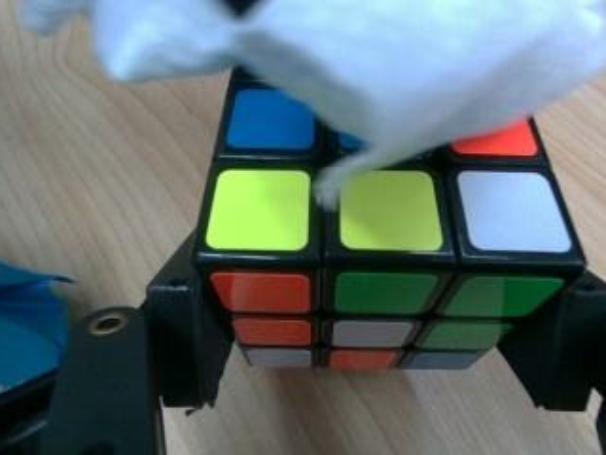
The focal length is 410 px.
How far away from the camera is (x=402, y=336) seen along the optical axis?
72 millimetres

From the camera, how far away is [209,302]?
2.56 inches

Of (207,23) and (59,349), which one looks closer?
(207,23)

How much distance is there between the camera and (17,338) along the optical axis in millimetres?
98

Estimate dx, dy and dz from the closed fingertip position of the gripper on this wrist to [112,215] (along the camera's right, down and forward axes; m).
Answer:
(-0.083, -0.011, 0.041)

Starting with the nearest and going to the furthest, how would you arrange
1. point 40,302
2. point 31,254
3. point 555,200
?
point 555,200, point 40,302, point 31,254

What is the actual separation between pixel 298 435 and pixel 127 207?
10.0 cm

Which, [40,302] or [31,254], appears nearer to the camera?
[40,302]

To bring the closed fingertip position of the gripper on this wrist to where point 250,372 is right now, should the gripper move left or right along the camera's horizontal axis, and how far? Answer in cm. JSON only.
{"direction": "left", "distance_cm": 2.9}

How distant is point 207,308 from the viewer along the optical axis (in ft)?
0.21

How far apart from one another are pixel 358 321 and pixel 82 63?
0.649 feet

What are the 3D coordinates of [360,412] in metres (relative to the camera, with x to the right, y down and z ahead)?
(0.017, 0.055, 0.121)

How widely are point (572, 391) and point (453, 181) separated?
0.137 feet

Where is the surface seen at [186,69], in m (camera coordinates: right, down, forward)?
(-0.020, -0.027, 0.071)

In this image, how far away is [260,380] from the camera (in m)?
0.12

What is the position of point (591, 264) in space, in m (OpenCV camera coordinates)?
(0.112, 0.014, 0.155)

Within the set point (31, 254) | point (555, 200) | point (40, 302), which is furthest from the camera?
point (31, 254)

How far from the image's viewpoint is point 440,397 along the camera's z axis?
12.5cm

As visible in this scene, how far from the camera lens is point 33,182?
0.521 feet

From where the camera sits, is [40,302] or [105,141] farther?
[105,141]

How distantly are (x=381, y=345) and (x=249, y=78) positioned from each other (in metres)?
0.05

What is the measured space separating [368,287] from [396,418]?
0.08 m

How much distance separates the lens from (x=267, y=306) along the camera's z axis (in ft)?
0.21

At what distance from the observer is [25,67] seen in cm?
19.4

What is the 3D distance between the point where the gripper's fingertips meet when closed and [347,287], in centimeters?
5.5

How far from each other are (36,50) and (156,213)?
11.8 cm

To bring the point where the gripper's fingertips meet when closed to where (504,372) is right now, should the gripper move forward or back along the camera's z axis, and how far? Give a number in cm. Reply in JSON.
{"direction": "forward", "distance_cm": 1.8}
